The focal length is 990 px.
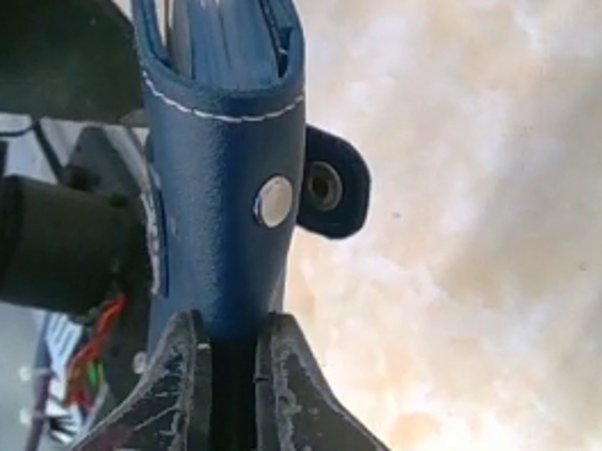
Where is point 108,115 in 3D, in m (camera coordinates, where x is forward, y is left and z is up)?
(0.237, 0.047, 0.027)

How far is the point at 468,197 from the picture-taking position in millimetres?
318

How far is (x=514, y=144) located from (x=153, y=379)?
21.4 centimetres

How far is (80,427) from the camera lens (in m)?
0.496

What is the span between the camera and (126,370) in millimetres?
463

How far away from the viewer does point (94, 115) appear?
9.41 inches

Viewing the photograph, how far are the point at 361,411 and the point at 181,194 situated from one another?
223mm

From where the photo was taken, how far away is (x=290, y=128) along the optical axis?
0.401 feet

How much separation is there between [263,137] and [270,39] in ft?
0.051

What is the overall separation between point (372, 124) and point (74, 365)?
0.217 m

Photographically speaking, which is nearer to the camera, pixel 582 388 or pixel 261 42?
pixel 261 42

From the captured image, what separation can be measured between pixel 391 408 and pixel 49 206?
0.688ft

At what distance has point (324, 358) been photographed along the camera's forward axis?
360 millimetres

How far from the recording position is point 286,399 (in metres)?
0.106

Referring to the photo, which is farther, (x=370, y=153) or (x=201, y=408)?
(x=370, y=153)

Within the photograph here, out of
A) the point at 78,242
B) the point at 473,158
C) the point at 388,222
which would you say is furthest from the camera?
the point at 78,242

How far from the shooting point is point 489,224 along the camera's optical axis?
0.308 m

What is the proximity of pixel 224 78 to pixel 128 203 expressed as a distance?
381mm

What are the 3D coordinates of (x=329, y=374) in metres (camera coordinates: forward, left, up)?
(0.355, -0.010, -0.053)

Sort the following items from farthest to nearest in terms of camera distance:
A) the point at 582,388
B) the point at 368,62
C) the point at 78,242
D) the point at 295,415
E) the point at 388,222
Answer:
the point at 78,242 > the point at 368,62 > the point at 388,222 > the point at 582,388 > the point at 295,415

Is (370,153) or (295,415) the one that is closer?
(295,415)

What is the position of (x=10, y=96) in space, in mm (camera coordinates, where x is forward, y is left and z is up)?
(250, 75, 33)

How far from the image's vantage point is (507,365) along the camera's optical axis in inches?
11.45
